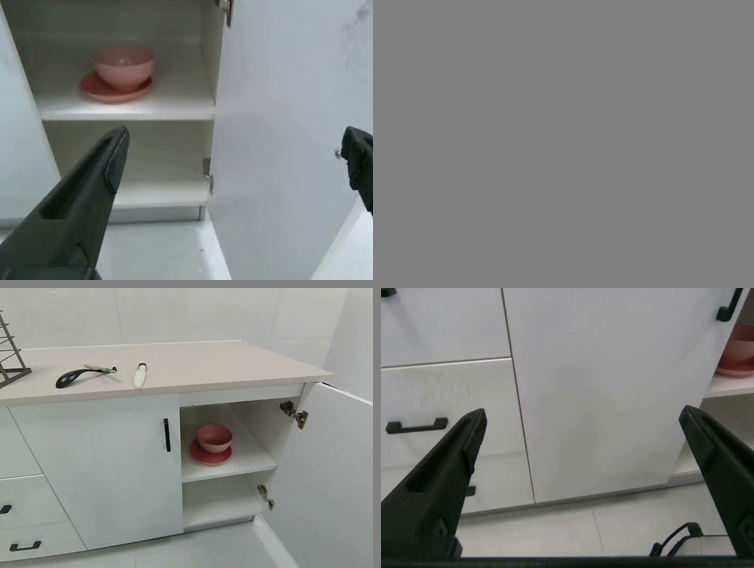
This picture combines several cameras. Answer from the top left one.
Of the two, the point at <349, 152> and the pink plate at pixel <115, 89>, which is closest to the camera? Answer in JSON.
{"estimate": "point at <349, 152>"}

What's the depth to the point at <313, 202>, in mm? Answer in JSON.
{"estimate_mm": 292}

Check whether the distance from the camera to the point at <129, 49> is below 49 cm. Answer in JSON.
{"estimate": false}

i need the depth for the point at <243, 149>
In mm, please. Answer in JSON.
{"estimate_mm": 483}

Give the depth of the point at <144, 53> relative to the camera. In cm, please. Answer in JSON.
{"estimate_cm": 68.7}

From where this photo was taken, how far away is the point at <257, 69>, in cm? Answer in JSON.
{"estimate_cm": 39.8}

